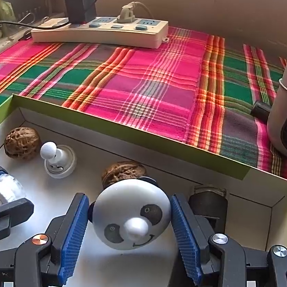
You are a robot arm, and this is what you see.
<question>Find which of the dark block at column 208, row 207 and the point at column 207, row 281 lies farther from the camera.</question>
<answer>The dark block at column 208, row 207.</answer>
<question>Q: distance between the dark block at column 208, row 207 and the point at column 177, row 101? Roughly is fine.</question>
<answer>About 124 mm apart.</answer>
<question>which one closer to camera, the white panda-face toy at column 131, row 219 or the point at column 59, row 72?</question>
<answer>Looks like the white panda-face toy at column 131, row 219.</answer>
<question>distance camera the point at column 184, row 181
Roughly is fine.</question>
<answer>Looks like 146 mm.</answer>
